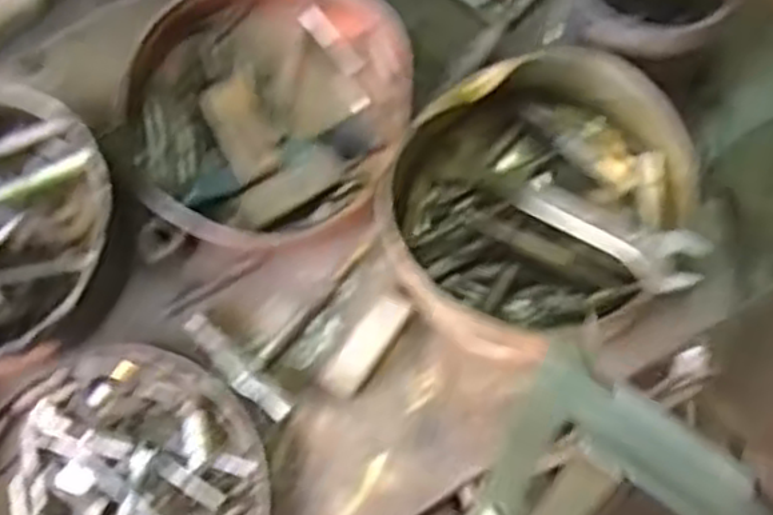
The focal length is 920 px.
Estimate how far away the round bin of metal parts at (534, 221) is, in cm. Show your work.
Edge pixels: (377, 202), (699, 200)
True size ≈ 21.6 cm
Apparent size = √((699 − 377)² + (202 − 200)²) = 322 px
Depth = focal length × true size ÷ apparent size = 920 × 21.6 ÷ 322 = 61.7 cm
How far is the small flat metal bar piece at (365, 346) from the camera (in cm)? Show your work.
Edge pixels: (403, 298), (332, 395)
True size ≈ 8.5 cm
Apparent size = √((403 − 332)² + (395 − 298)²) = 120 px
Depth = focal length × true size ÷ apparent size = 920 × 8.5 ÷ 120 = 65.2 cm
